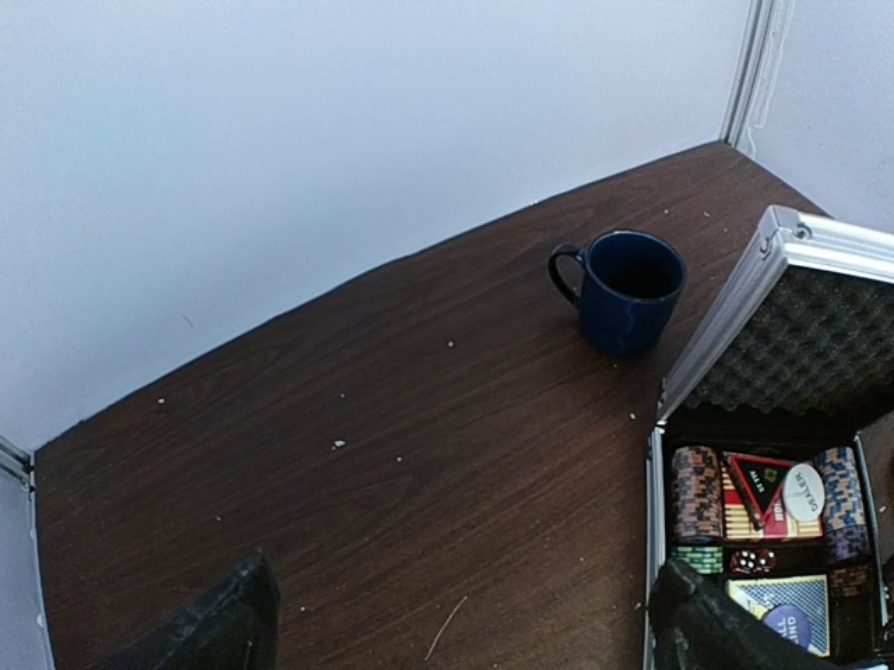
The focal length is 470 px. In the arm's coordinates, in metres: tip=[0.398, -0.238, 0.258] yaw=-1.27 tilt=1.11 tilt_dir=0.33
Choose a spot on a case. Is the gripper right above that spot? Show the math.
Case: pixel (784, 370)
Going straight down, the gripper lands at: (485, 647)
Gap right in the image ≈ 0.208 m
Gap up in the image ≈ 0.142 m
Image right, in the arm's axes = (cos(yaw), sin(yaw)) = (cos(-1.27), sin(-1.27)) = (0.296, -0.955)
Image up, in the arm's axes = (-sin(yaw), cos(yaw)) = (0.955, 0.296)
Move = gap right × image right + gap up × image up = 0.208 × (0.296, -0.955) + 0.142 × (0.955, 0.296) = (0.197, -0.157) m
New position = tip + move = (0.398, -0.238) + (0.197, -0.157) = (0.595, -0.395) m
Length of the move = √(0.197² + (-0.157)²) = 0.252 m
Lined up (within 0.02 m)? 0.252 ≥ 0.02, so no
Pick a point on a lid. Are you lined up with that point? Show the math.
Lid: pixel (796, 335)
Going straight down, the gripper lands at: (485, 647)
Gap right in the image ≈ 0.191 m
Gap up in the image ≈ 0.134 m
Image right, in the arm's axes = (cos(yaw), sin(yaw)) = (cos(-1.27), sin(-1.27)) = (0.296, -0.955)
Image up, in the arm's axes = (-sin(yaw), cos(yaw)) = (0.955, 0.296)
Move = gap right × image right + gap up × image up = 0.191 × (0.296, -0.955) + 0.134 × (0.955, 0.296) = (0.185, -0.143) m
New position = tip + move = (0.398, -0.238) + (0.185, -0.143) = (0.583, -0.381) m
Length of the move = √(0.185² + (-0.143)²) = 0.234 m
Lined up (within 0.02 m)? 0.234 ≥ 0.02, so no
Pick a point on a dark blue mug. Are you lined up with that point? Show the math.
Dark blue mug: pixel (634, 272)
Going straight down, the gripper lands at: (485, 647)
Gap right in the image ≈ 0.148 m
Gap up in the image ≈ 0.303 m
Image right, in the arm's axes = (cos(yaw), sin(yaw)) = (cos(-1.27), sin(-1.27)) = (0.296, -0.955)
Image up, in the arm's axes = (-sin(yaw), cos(yaw)) = (0.955, 0.296)
Move = gap right × image right + gap up × image up = 0.148 × (0.296, -0.955) + 0.303 × (0.955, 0.296) = (0.333, -0.052) m
New position = tip + move = (0.398, -0.238) + (0.333, -0.052) = (0.731, -0.290) m
Length of the move = √(0.333² + (-0.052)²) = 0.337 m
Lined up (within 0.02 m)? 0.337 ≥ 0.02, so no
